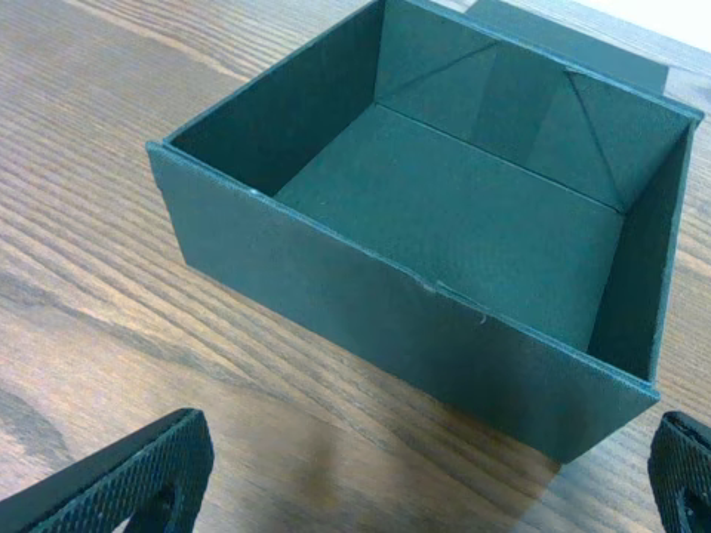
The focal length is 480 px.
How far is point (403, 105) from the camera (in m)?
0.34
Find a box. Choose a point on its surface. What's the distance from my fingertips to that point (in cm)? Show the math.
Where the fingertips would meet: pixel (421, 438), depth ≈ 9.5 cm
Box: pixel (425, 190), depth ≈ 30.3 cm
Forward = object depth − fingertip depth = 30.3 − 9.5 = 20.8 cm
Right of the fingertips ≈ 0.0 cm
Down from the fingertips ≈ -8.2 cm
Total distance = √(forward² + right² + down²) = √(20.8² + 0.0² + (-8.2)²) = 22.4 cm
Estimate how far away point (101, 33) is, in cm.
34.6
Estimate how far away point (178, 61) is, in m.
0.34
